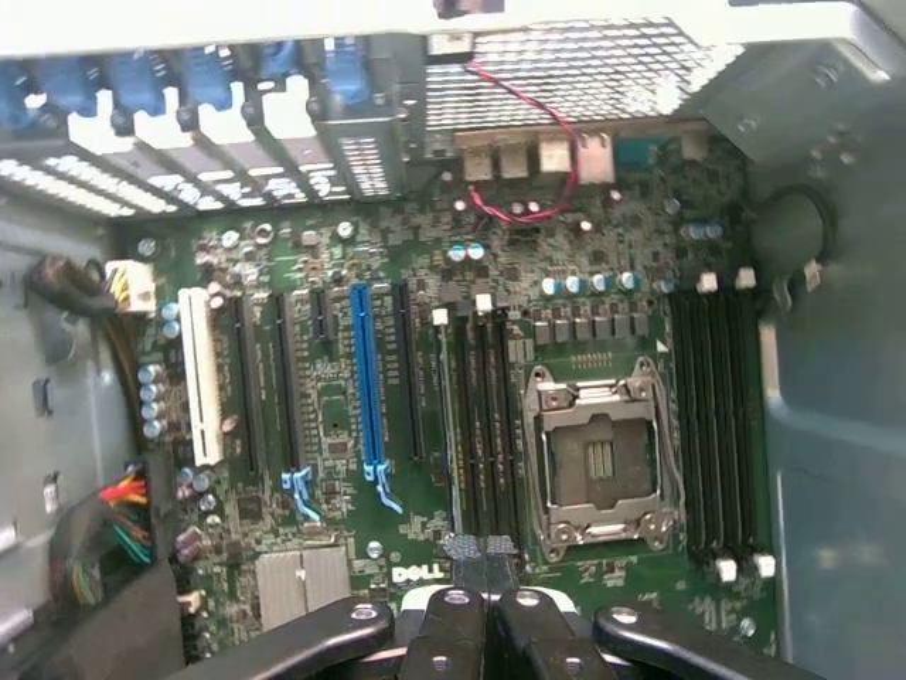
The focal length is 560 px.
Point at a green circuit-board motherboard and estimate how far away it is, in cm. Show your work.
Position in the image: (394, 339)
Edge pixels: (159, 438), (688, 400)
Size in the image = √((688 - 159)² + (438 - 400)²) = 530 px
Physical size ≈ 27.6 cm
Depth = focal length × physical size / size in the image = 560 × 27.6 / 530 = 29.2 cm
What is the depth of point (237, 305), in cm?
27.6
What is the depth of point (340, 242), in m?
0.288
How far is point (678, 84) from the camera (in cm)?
22.2
